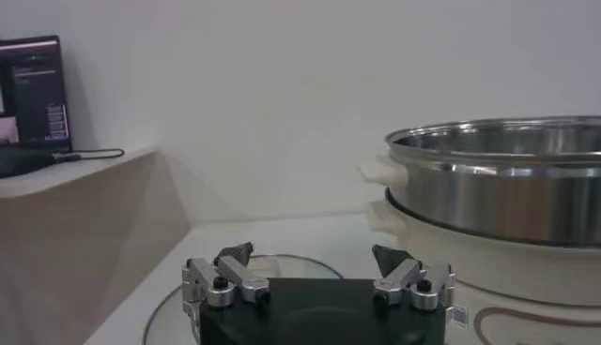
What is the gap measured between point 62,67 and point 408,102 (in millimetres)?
767

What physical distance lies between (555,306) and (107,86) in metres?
0.859

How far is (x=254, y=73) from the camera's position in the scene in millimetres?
681

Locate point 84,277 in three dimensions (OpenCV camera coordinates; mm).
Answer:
(-593, 282, 834)

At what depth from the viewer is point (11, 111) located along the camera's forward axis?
69.0 centimetres

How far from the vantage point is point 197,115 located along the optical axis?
709 mm

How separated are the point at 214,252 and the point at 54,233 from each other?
52.0cm

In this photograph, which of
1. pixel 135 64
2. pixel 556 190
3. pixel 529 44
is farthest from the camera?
pixel 135 64

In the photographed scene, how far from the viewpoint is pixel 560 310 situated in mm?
245

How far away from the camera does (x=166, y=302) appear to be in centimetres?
47.3

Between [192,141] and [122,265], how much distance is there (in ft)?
1.316

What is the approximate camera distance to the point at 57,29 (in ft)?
2.264

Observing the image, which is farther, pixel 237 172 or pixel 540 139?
pixel 237 172

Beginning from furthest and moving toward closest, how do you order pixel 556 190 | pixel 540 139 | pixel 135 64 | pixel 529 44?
1. pixel 135 64
2. pixel 529 44
3. pixel 540 139
4. pixel 556 190

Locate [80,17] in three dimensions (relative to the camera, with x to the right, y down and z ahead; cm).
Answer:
(-49.4, -34.9, 68.1)

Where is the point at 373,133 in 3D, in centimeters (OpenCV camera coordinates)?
(15.9, -9.0, 68.8)

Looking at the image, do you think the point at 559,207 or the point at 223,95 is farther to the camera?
the point at 223,95

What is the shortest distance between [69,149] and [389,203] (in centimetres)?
71.0

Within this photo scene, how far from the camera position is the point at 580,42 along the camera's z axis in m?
0.600

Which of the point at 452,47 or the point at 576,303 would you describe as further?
the point at 452,47

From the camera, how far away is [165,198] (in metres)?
0.760

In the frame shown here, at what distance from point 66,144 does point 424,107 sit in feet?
2.628

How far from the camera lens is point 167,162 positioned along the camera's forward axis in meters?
0.739
